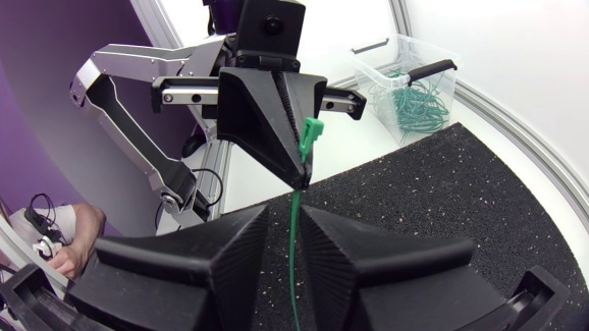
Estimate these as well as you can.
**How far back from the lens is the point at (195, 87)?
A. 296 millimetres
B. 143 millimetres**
B

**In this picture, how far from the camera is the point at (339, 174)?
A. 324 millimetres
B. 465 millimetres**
B

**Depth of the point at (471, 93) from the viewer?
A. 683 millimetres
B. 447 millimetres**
B

